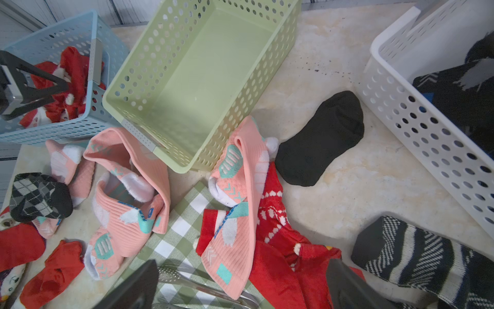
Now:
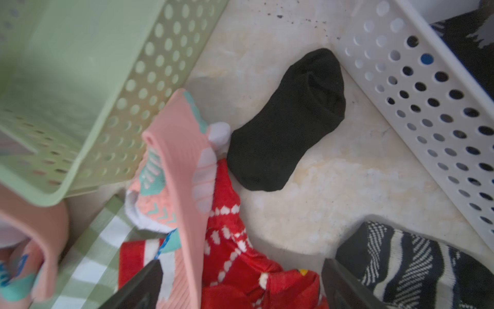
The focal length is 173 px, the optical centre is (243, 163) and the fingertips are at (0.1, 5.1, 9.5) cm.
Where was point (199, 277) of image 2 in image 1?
[255, 234]
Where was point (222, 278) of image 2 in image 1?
[267, 241]
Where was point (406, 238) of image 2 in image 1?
[418, 232]
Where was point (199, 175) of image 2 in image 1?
[259, 167]
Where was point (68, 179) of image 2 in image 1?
[193, 160]
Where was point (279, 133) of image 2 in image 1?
[313, 146]
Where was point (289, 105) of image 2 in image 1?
[321, 127]
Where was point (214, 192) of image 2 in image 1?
[265, 182]
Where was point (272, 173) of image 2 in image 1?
[307, 173]
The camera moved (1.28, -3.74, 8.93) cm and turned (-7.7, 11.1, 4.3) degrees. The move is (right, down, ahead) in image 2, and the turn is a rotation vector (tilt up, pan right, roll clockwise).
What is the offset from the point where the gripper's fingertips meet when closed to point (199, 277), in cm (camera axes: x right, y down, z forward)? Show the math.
Match in image 1: (255, 234)
Lens distortion: small
With the camera's turn undone = (255, 234) rotated by (7.7, -11.1, -4.3) degrees = (226, 208)
Disparity in y = 208 - 277 = -69 px
Pixels from centre = 208 - 163 = 45 px
Depth = (focal length * move down - pixels from centre * move ahead) / disparity = (173 * (-3.74) - 45 * 8.93) / (-69) = (-647.02 - 401.85) / (-69) = -1048.87 / (-69) = 15.2 cm
Right of the camera: about -3.8 cm
Down from the camera: about 9.2 cm
Offset = (right, down, depth) - fingertips = (-3.8, 9.2, 15.2) - (0.1, 5.1, 9.5) = (-3.9, 4.1, 5.7) cm
Between the fingers? no
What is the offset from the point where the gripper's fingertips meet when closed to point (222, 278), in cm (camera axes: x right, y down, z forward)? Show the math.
Match in image 1: (267, 241)
Lens distortion: small
With the camera's turn undone = (267, 241) rotated by (7.7, -11.1, -4.3) degrees = (238, 213)
Disparity in y = 213 - 278 = -65 px
Pixels from centre = 213 - 163 = 50 px
Depth = (focal length * move down - pixels from centre * move ahead) / disparity = (173 * (-3.74) - 50 * 8.93) / (-65) = (-647.02 - 446.5) / (-65) = -1093.52 / (-65) = 16.8 cm
Right of the camera: about -2.1 cm
Down from the camera: about 10.3 cm
Offset = (right, down, depth) - fingertips = (-2.1, 10.3, 16.8) - (0.1, 5.1, 9.5) = (-2.2, 5.2, 7.3) cm
Between the fingers? no
